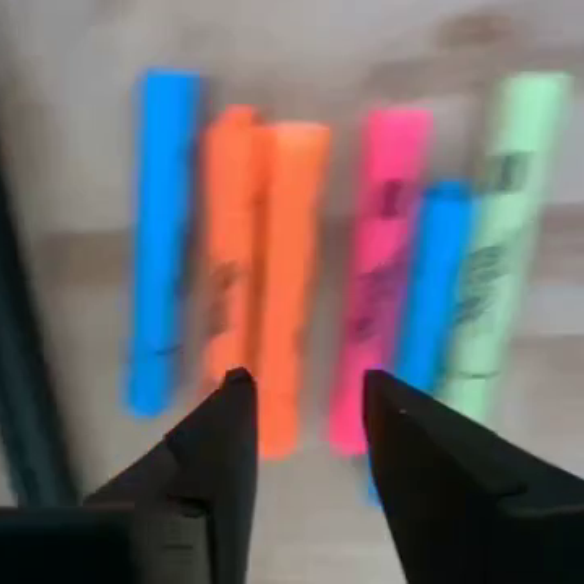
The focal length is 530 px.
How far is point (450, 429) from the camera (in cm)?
7.6
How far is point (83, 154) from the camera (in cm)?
18.5
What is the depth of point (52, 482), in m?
0.215
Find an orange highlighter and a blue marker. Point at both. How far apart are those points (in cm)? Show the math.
Orange highlighter: pixel (300, 138), depth ≈ 16.0 cm
Blue marker: pixel (171, 91), depth ≈ 16.2 cm
Offset in the image plane ≈ 4.3 cm
Depth offset = 16.2 - 16.0 = 0.2 cm
Distance = √(offset in the image plane² + depth offset²) = √(4.3² + 0.2²) = 4.3 cm
